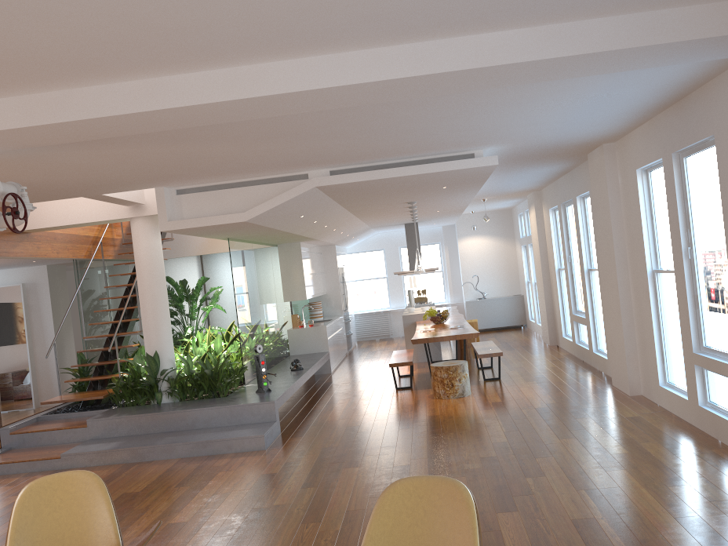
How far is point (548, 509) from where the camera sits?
173 inches

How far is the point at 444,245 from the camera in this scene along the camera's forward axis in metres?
16.6

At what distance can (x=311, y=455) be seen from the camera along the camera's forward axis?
21.1 feet

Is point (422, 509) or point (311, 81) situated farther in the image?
point (311, 81)

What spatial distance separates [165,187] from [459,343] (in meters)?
6.16

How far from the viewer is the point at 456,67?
3.65 meters

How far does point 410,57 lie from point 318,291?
31.9 ft

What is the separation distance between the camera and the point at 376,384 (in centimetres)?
1010

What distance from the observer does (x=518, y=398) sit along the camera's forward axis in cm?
791

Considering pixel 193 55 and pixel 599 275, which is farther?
pixel 599 275

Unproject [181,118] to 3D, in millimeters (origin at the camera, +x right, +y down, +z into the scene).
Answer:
(-1045, -888, 4018)

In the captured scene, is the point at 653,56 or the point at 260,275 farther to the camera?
the point at 260,275

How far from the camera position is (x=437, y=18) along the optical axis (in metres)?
3.34

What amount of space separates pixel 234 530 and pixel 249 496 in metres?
0.73

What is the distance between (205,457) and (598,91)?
4863 millimetres

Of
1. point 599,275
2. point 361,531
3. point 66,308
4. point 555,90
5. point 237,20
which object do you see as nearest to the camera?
point 237,20

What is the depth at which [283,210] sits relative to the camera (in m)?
7.37

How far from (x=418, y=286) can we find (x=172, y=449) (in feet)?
34.4

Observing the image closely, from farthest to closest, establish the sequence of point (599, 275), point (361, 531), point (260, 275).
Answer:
point (260, 275) → point (599, 275) → point (361, 531)

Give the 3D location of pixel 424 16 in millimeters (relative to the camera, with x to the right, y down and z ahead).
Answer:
(288, -1211, 3296)

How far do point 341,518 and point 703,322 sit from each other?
3365 millimetres

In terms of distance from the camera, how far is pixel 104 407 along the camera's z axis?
849cm

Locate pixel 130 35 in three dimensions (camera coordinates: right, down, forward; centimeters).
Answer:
(-104, -106, 314)
